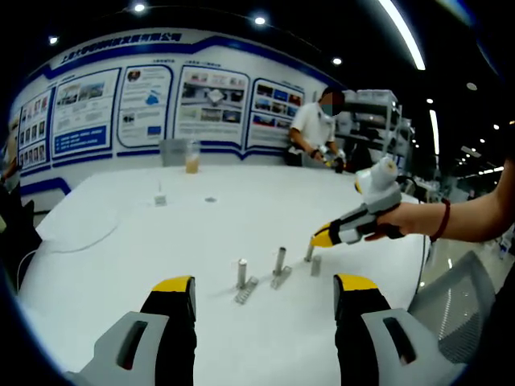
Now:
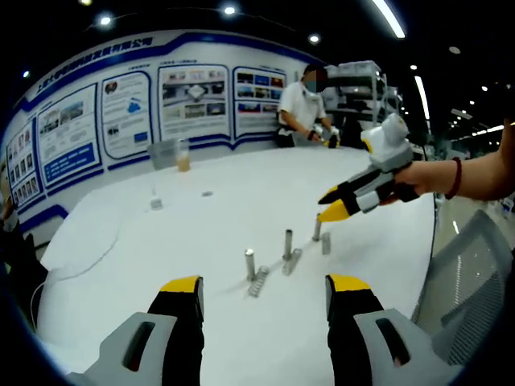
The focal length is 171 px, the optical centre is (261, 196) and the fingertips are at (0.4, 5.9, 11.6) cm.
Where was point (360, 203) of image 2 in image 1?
[342, 236]
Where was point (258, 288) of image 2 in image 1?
[245, 297]
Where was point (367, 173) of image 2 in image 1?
[357, 212]
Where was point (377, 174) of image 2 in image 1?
[364, 213]
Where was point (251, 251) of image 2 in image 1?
[245, 261]
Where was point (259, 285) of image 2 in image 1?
[246, 294]
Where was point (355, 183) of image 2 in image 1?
[345, 220]
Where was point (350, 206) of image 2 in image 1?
[334, 237]
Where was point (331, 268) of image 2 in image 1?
[318, 288]
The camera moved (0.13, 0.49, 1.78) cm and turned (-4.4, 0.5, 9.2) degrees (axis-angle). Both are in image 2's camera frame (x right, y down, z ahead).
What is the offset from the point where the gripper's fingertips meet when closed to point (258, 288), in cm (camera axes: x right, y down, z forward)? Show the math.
In image 1: (245, 297)
Lens distortion: too large to triangulate
Depth by eye: about 22.4 cm
Right of the camera: about -0.4 cm
Down from the camera: about 13.4 cm
From the fingertips = (right, down, depth) - fingertips = (-0.4, 13.4, 22.4) - (0.4, 5.9, 11.6) = (-0.8, 7.5, 10.8) cm
If I closed now, would that point be between the fingertips? no
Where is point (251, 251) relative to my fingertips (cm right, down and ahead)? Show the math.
In image 1: (245, 261)
Lens distortion: small
Without the rotation = (245, 261) rotated by (4.4, -0.5, -9.2) degrees = (253, 248)
Parallax in y = 248 - 251 = -3 px, too small to triangulate
Depth by eye: about 22.1 cm
Right of the camera: about -1.4 cm
Down from the camera: about 7.3 cm
From the fingertips = (right, down, depth) - fingertips = (-1.4, 7.3, 22.1) - (0.4, 5.9, 11.6) = (-1.8, 1.4, 10.5) cm
If I closed now, would that point be between the fingertips? no
